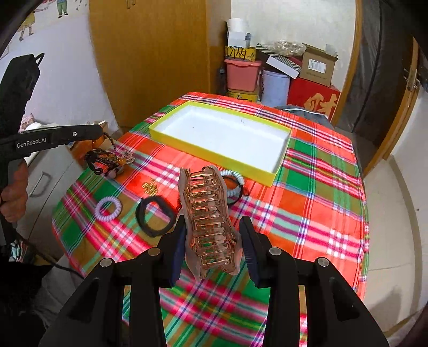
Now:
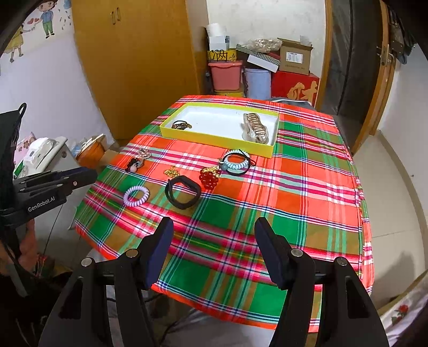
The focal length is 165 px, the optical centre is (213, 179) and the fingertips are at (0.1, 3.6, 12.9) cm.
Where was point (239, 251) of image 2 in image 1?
[204, 300]
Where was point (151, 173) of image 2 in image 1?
[129, 184]
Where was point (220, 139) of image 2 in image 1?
[212, 155]
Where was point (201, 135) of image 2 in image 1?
[193, 146]
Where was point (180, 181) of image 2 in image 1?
[156, 202]
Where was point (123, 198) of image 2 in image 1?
[96, 208]
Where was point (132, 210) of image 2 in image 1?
[101, 224]
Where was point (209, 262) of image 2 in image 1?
[168, 304]
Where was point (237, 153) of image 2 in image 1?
[229, 176]
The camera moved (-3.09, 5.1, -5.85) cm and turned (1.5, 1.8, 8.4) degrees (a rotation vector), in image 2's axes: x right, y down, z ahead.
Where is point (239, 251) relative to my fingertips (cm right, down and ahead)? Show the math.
Match in image 1: (204, 300)
Lens distortion: too large to triangulate
Depth ≈ 21.5 cm
Right of the camera ≈ 3.8 cm
Down from the camera ≈ 10.2 cm
From the fingertips = (right, down, depth) − fingertips = (3.8, 10.2, 21.5) − (0.1, 3.6, 12.9) = (3.7, 6.6, 8.6) cm
Between the fingers? no
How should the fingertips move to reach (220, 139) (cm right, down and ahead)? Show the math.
Match in image 1: (212, 155)
Lens distortion: small
With the camera's turn undone = (212, 155) rotated by (-1.5, -1.8, -8.4) degrees = (204, 160)
Disparity in y = 160 − 139 = 21 px
Pixels from centre = 160 − 179 = -19 px
Depth = (focal length × move down − pixels from centre × move ahead) ÷ disparity = (165 × 5.1 − (-19) × (-5.85)) ÷ 21 = (841.5 − 111.15) ÷ 21 = 730.35 ÷ 21 = 34.8 cm
Right of the camera = (x − centre x) × depth ÷ focal length = (220 − 213) × 34.8 ÷ 165 = 1.5 cm
Down from the camera = (y − centre y) × depth ÷ focal length = (139 − 179) × 34.8 ÷ 165 = -8.4 cm
From the fingertips = (right, down, depth) − fingertips = (1.5, -8.4, 34.8) − (0.1, 3.6, 12.9) = (1.4, -12.0, 21.9) cm
Between the fingers? no
